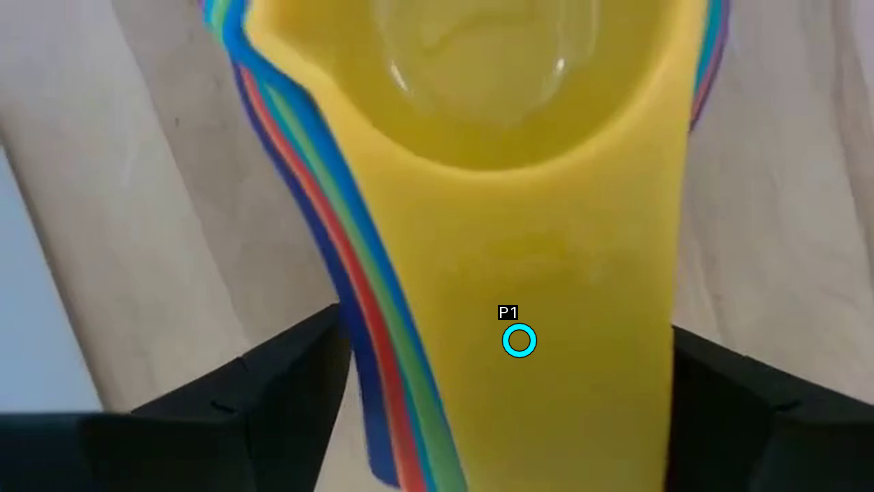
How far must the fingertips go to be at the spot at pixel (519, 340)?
Roughly 4.0 cm
